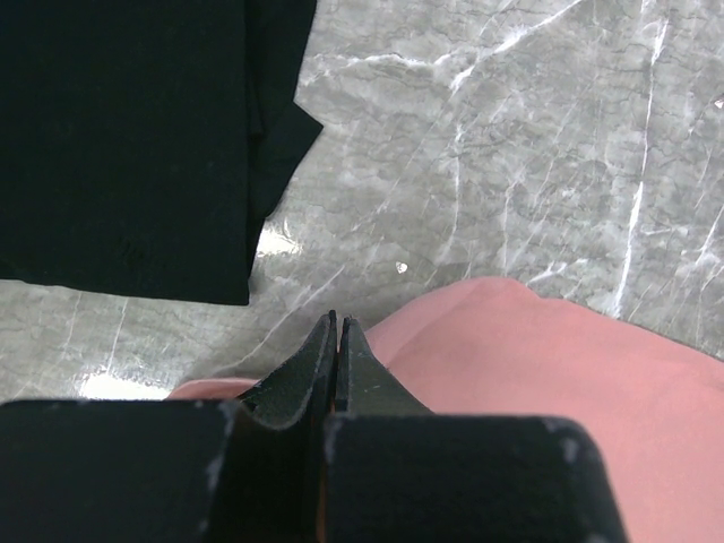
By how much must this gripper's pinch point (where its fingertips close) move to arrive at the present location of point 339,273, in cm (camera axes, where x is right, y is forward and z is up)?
(-0.6, 10.4, 1.8)

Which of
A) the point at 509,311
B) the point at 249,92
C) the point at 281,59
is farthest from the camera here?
the point at 509,311

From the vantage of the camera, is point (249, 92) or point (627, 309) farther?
point (627, 309)

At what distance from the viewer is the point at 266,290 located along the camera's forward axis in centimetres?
24.6

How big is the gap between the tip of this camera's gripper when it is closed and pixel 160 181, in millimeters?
111

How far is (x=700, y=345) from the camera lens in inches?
11.75

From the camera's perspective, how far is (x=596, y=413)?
11.17 inches

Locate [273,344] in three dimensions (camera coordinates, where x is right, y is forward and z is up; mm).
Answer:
(-48, 247, -39)

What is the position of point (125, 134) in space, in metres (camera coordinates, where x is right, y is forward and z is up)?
(-0.100, 0.187, 0.060)

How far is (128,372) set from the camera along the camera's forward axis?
233mm

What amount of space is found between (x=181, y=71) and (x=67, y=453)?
0.651 feet

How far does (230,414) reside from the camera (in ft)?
0.12

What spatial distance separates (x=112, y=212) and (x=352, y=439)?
193mm

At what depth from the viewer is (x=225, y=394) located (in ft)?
0.78

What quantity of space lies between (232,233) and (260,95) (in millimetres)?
75

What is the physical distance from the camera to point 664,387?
0.29 m

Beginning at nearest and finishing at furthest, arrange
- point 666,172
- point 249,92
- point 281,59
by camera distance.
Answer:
point 249,92
point 281,59
point 666,172

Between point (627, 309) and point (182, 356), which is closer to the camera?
point (182, 356)

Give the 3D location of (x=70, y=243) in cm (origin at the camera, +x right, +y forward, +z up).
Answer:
(-12.2, 18.5, 1.3)

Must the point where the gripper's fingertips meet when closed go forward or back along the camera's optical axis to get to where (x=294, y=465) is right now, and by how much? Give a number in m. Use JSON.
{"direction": "back", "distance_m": 0.097}

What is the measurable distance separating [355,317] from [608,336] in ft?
0.54

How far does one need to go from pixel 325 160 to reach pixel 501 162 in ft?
0.35

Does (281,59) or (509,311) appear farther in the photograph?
(509,311)

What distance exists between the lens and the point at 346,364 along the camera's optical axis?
10.1 cm

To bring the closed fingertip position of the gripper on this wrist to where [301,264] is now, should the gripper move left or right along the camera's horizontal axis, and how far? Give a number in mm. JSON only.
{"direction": "left", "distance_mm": 27}

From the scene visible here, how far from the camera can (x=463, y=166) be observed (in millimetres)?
266

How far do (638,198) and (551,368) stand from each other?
0.13 meters
